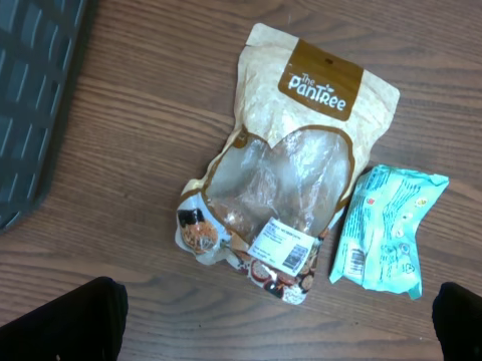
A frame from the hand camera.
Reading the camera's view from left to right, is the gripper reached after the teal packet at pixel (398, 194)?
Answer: No.
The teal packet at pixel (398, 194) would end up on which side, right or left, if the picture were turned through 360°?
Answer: Right.
